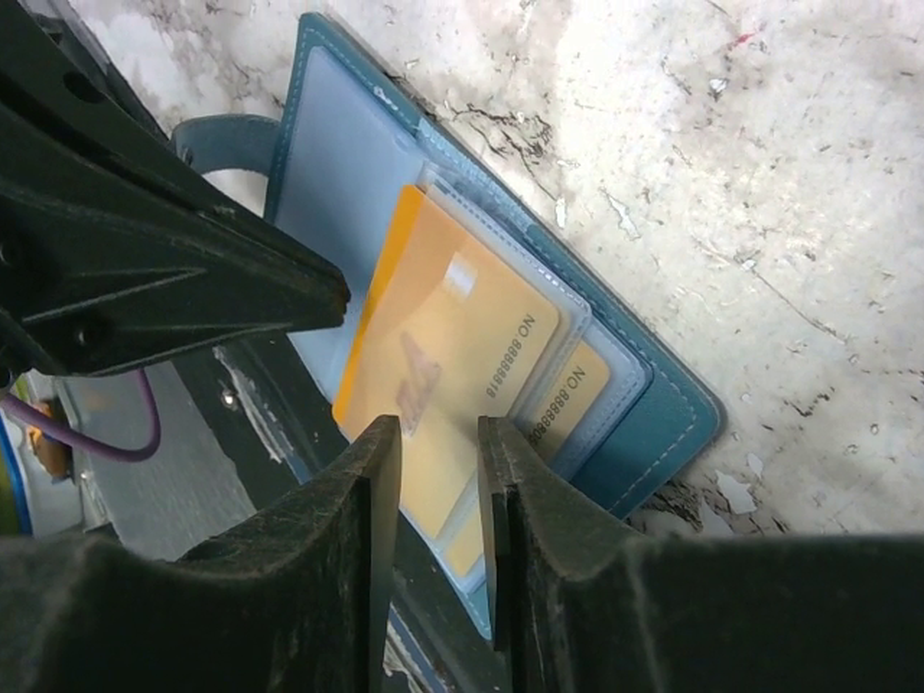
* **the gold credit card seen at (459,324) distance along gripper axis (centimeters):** 2.2
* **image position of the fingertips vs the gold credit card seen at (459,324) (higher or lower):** lower
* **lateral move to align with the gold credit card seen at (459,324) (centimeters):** 0.4 right
